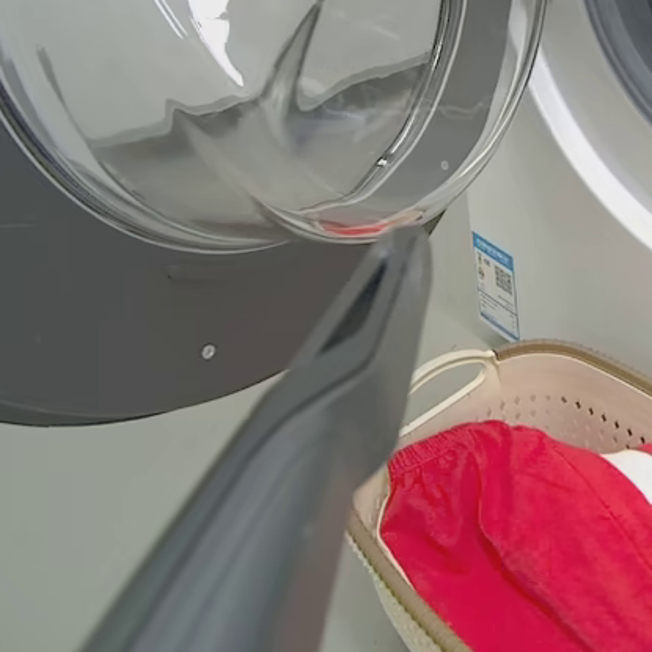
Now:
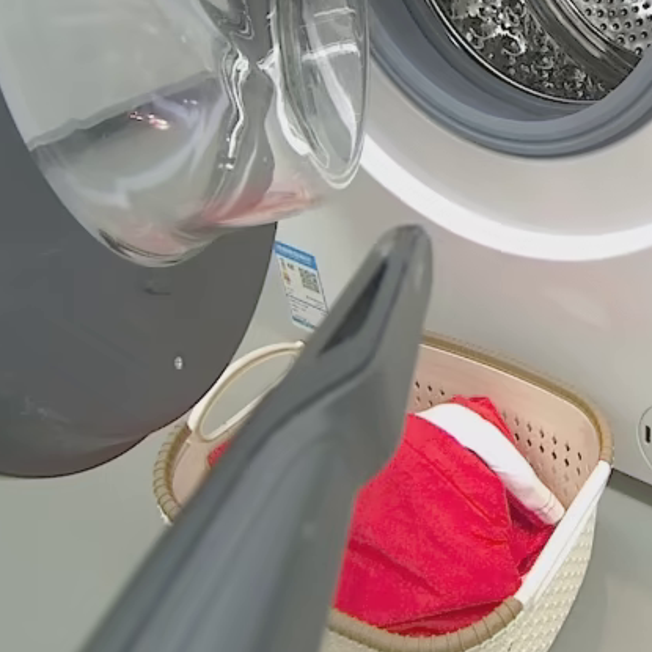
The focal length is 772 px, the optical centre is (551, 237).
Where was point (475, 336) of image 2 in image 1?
out of view
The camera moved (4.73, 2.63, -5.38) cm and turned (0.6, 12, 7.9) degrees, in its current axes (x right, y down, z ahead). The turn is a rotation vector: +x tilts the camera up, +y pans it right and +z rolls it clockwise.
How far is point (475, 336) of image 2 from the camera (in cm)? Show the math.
Same point in image 1: out of view, so can't triangulate
Depth ≈ 65.5 cm
